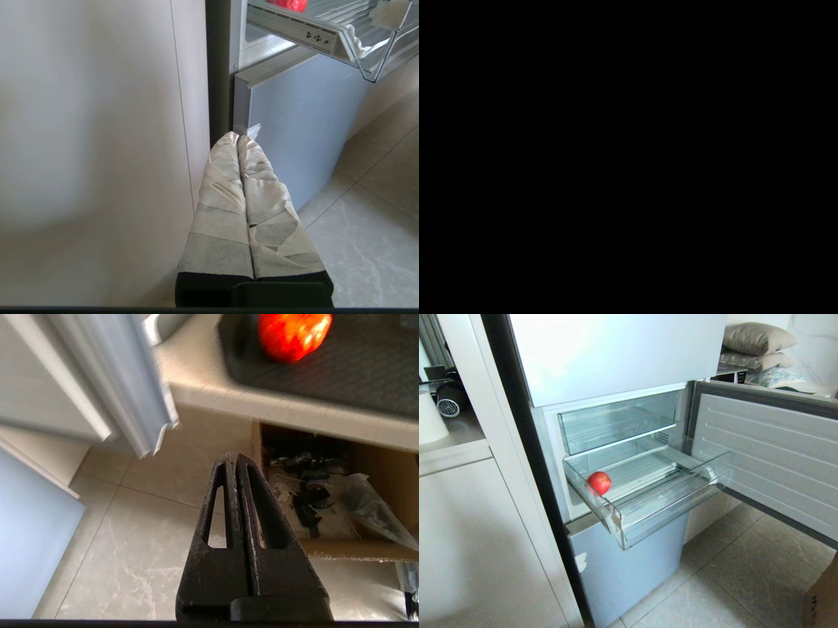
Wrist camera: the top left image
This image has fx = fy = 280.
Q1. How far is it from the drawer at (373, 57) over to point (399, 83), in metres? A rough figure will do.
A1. 1.32

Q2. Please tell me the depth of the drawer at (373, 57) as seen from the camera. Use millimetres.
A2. 457

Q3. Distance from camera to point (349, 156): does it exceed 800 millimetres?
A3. yes

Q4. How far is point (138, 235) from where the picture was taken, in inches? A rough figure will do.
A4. 26

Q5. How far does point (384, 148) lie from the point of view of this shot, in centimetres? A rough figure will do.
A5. 150

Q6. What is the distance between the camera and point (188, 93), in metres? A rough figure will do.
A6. 0.55

